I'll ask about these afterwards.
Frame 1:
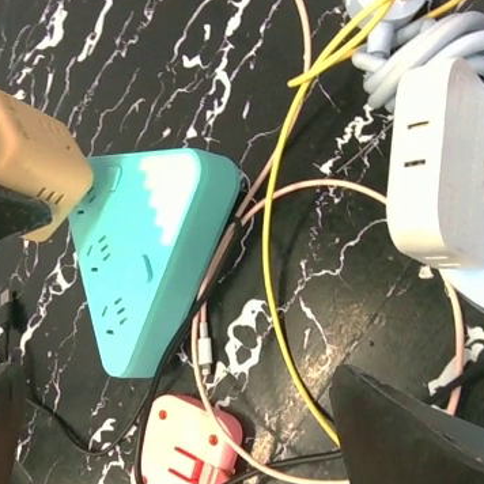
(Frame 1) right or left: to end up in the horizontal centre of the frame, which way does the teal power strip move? Right
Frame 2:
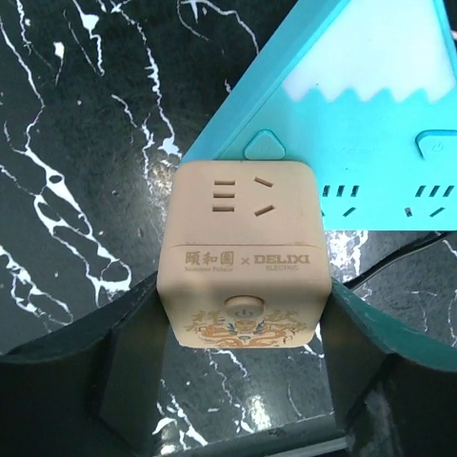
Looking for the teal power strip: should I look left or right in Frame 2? Right
